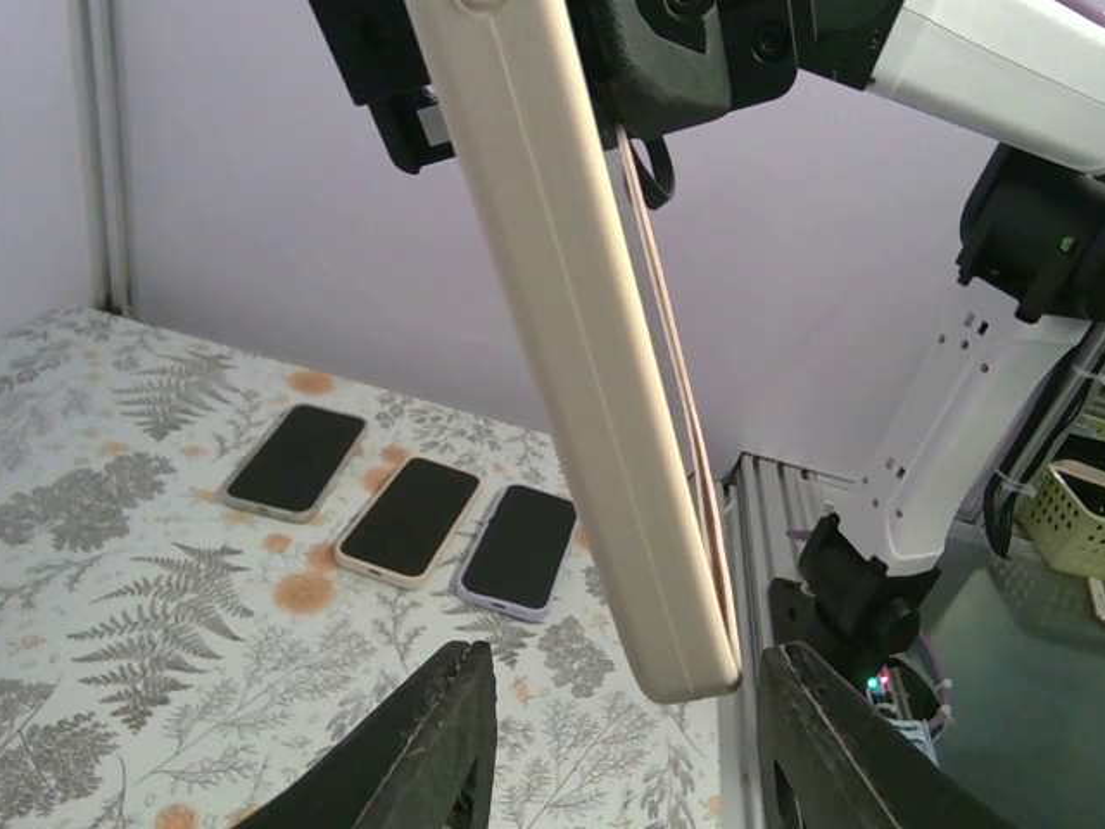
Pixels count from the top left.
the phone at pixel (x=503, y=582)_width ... 7.1cm
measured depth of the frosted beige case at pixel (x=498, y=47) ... 5.7cm
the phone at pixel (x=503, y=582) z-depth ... 59.0cm
